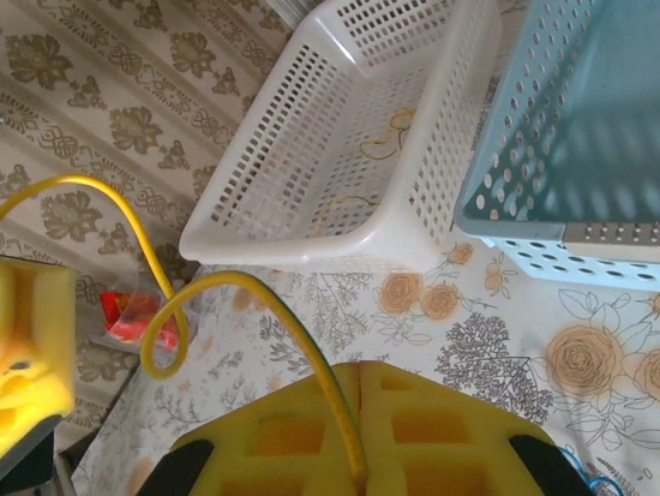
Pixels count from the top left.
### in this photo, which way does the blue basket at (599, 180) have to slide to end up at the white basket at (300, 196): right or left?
Left.

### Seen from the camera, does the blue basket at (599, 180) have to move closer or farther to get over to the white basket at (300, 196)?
Farther.

